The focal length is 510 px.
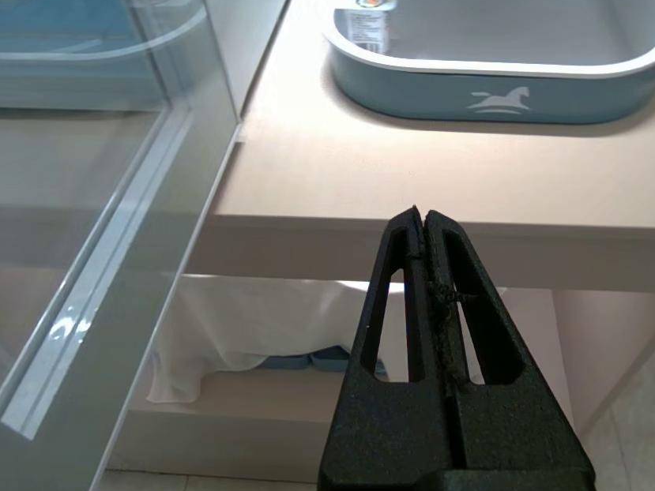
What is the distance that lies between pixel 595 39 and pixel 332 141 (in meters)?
0.34

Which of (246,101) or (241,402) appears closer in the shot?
(246,101)

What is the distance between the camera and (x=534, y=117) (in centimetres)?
47.0

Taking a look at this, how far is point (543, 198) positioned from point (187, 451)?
871 mm

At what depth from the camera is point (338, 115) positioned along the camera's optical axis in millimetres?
508

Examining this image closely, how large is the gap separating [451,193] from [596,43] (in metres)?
0.29

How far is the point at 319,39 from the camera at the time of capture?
1.960 feet

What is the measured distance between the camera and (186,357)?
2.788 feet

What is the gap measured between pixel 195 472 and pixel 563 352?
0.82 m

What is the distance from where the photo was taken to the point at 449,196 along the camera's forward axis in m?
0.43

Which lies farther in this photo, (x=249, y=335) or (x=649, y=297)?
(x=249, y=335)

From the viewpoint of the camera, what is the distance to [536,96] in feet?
1.49

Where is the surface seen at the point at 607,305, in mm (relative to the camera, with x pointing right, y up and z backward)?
(376, -81, -651)

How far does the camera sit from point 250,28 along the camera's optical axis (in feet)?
1.71

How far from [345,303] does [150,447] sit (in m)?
0.59

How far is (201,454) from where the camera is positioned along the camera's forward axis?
102.9 centimetres

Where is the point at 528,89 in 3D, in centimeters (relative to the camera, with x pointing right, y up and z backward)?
(18.2, 14.1, -45.0)

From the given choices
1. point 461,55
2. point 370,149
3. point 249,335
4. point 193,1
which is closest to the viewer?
point 193,1

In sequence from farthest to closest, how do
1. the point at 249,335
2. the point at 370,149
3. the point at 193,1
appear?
1. the point at 249,335
2. the point at 370,149
3. the point at 193,1

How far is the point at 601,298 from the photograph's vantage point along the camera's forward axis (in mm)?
671

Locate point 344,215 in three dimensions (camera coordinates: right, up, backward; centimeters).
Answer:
(1.5, 2.4, -42.5)

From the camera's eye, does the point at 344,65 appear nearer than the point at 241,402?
Yes

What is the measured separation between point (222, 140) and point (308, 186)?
8.6 cm
